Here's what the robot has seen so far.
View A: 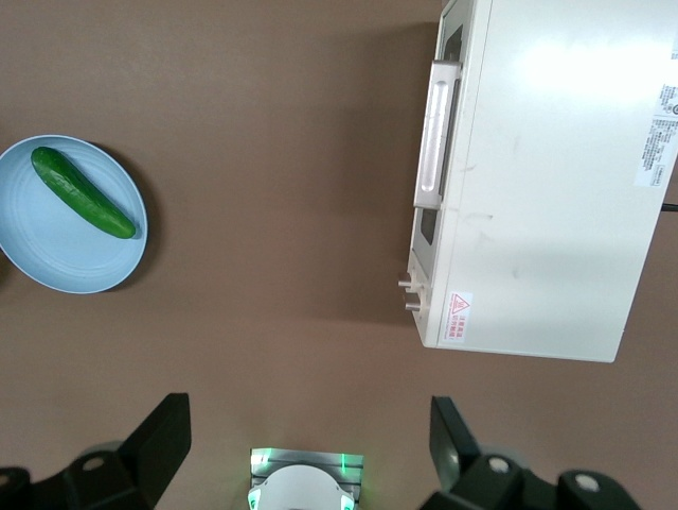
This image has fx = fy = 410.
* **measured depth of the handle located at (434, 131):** 0.377 metres.
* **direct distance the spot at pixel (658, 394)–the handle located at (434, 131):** 0.627 metres.
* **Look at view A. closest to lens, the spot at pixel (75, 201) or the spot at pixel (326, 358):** The spot at pixel (75, 201).
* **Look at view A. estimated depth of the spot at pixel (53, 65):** 0.534 metres.
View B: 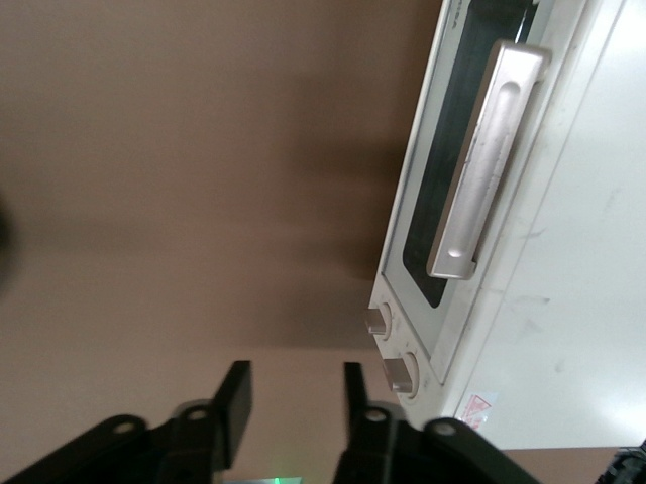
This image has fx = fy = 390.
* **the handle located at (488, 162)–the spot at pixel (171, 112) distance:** 0.272 metres.
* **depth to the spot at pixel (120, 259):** 0.394 metres.
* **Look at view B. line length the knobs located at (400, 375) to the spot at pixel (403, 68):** 0.275 metres.
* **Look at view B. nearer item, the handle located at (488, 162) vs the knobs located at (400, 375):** The handle.
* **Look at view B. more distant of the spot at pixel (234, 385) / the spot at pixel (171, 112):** The spot at pixel (171, 112).
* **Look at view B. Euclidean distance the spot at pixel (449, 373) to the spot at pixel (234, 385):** 0.177 metres.
